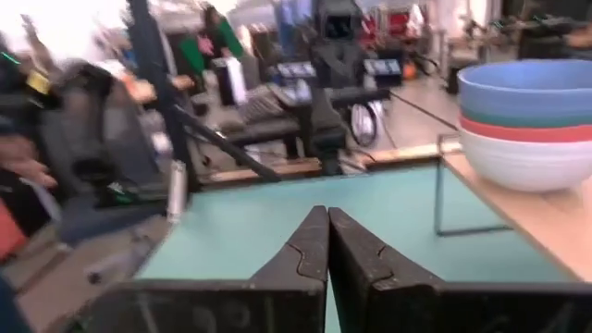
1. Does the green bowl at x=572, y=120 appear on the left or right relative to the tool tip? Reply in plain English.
The lateral correction needed for the green bowl at x=572, y=120 is to the right.
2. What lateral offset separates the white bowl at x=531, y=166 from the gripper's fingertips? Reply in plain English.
To be in line with the white bowl at x=531, y=166, the fingertips should slide 8.8 inches to the right.
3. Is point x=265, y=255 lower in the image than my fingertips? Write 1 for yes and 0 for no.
1.
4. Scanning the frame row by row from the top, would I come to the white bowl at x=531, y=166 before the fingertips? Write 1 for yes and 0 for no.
1.
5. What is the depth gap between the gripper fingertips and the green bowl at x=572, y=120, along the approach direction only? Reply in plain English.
Projected onto the approach axis, the distance from the fingertips to the green bowl at x=572, y=120 comes to 6.5 inches.
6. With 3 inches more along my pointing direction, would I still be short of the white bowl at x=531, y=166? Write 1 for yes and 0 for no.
1
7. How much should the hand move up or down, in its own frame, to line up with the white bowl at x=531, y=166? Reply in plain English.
For the arm to point straight at the white bowl at x=531, y=166, its up/down shift in the gripper's frame is 1.9 inches down.
